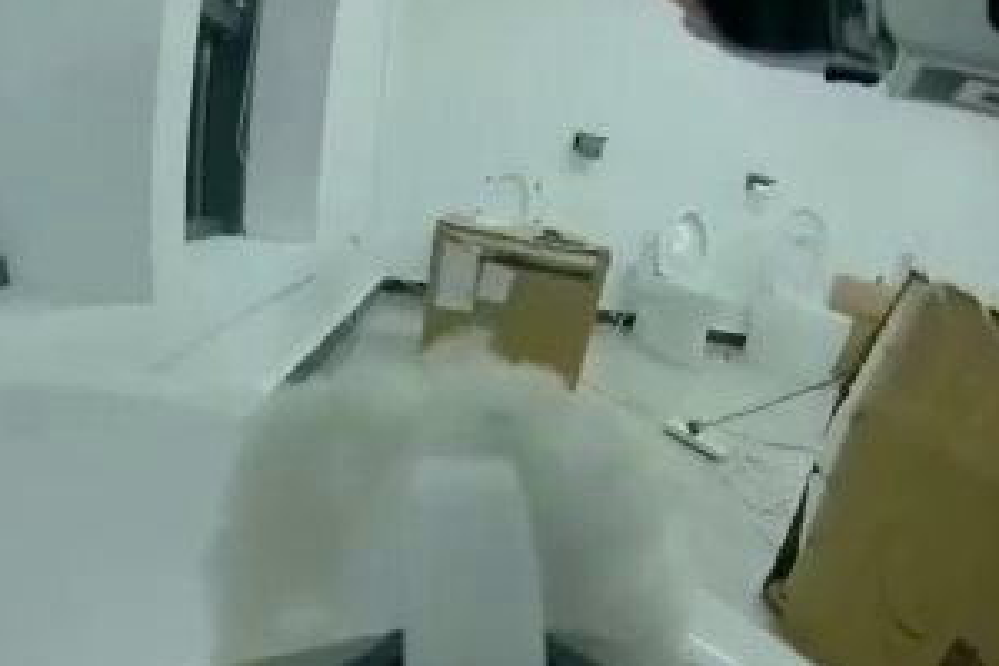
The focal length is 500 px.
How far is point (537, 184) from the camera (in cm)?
247.5
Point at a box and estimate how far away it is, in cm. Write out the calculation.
Pixel: (517, 284)
Opposite edges: (431, 272), (598, 317)
Size in pixels = sqrt((598 - 431)^2 + (317 - 272)^2) = 173 px
Physical size ≈ 46.0 cm
Distance from the camera = focal length * physical size / size in pixels = 500 * 46.0 / 173 = 132.9 cm
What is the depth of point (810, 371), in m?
2.51
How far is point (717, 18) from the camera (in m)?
0.14
